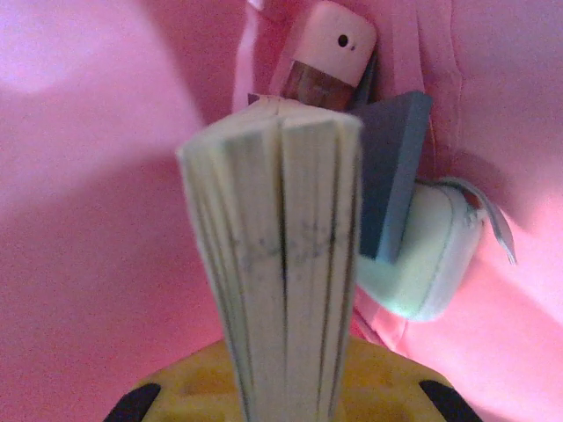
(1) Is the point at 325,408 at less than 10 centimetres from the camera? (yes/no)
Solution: Yes.
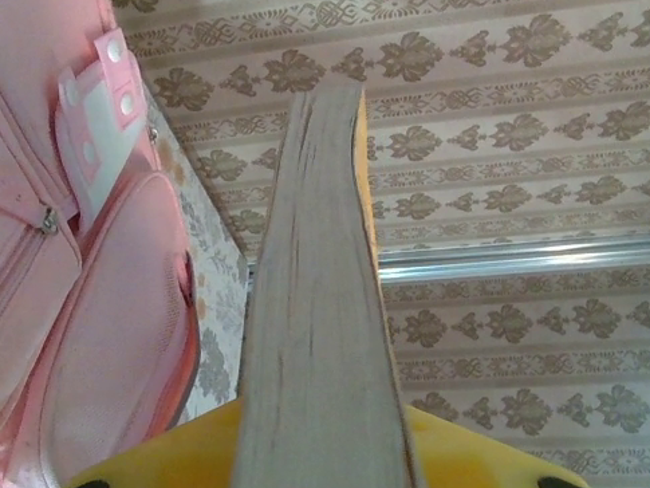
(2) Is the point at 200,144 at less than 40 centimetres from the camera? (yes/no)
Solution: No.
